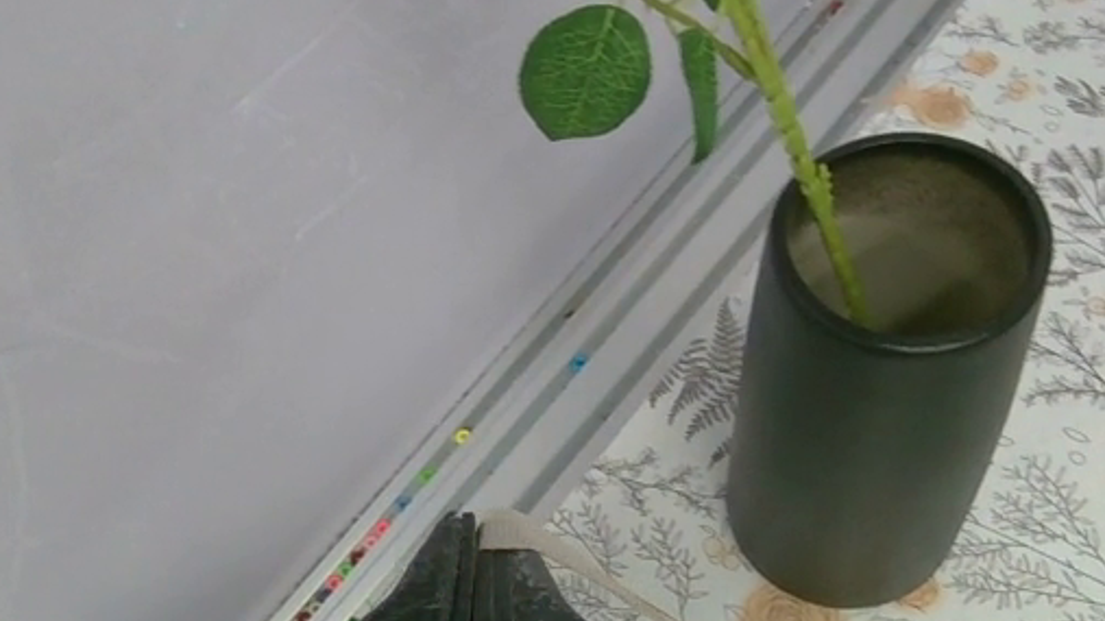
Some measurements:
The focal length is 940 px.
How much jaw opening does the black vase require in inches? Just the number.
3.0
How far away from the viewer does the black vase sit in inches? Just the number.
10.2
